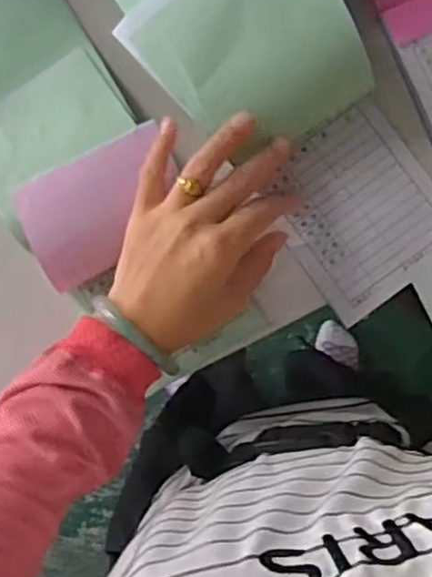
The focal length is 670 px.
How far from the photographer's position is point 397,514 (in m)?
0.248

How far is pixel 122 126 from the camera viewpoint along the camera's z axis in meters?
0.440

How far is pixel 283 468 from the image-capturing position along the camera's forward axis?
333 mm

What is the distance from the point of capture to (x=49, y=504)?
0.363 m

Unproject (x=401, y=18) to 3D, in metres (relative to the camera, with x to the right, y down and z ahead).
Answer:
(0.127, -0.185, 0.450)

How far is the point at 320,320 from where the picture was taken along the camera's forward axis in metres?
1.280

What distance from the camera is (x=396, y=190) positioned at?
0.452 meters

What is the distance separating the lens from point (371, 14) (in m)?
0.457

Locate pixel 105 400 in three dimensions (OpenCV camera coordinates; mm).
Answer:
(-60, 61, 377)

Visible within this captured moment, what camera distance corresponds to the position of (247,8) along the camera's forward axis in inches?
16.50

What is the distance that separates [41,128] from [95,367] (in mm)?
173

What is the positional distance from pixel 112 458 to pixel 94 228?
0.485 feet

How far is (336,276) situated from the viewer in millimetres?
453

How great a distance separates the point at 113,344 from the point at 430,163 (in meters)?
0.246

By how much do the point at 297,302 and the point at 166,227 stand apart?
0.116 metres

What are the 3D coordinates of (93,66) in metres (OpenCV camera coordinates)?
(-0.082, -0.151, 0.458)
